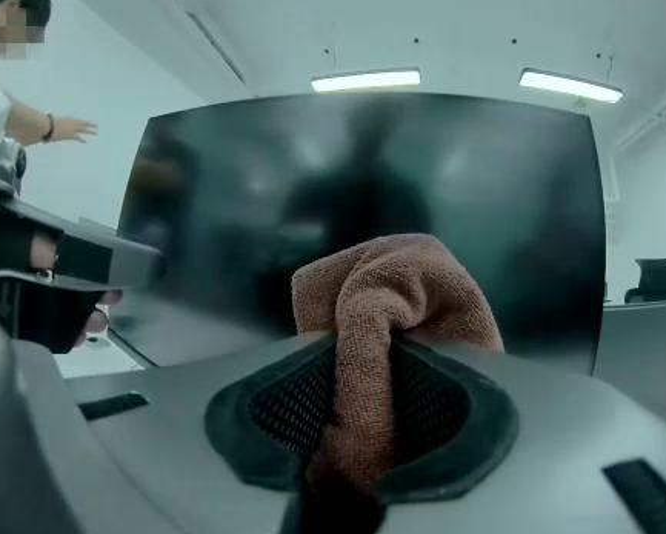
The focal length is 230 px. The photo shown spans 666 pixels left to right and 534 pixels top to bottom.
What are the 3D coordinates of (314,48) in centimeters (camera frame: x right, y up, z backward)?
(-31.2, 251.4, -198.4)

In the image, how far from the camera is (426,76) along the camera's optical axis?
2.02 meters

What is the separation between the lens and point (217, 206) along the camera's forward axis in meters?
0.26

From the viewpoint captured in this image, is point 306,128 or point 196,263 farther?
point 196,263

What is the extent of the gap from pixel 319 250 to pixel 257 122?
0.530ft

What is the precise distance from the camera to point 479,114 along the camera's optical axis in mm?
157

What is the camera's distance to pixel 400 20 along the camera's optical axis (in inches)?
55.70

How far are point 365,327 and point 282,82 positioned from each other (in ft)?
11.65

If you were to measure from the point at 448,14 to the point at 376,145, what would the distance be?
2623 millimetres

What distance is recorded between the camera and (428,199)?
19.3 centimetres

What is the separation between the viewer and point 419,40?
5.206 feet

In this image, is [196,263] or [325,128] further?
[196,263]

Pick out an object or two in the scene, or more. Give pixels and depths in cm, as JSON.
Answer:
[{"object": "cloth", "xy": [392, 288], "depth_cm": 9.4}, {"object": "monitor", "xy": [492, 211], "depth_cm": 17.2}]

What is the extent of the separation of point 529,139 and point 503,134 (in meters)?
0.03

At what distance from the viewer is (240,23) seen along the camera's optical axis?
171.5 centimetres

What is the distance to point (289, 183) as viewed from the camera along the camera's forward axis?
23.1 centimetres

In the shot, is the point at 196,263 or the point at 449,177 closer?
the point at 449,177

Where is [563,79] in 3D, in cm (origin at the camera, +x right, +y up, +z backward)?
(202.7, 155.3, -99.2)
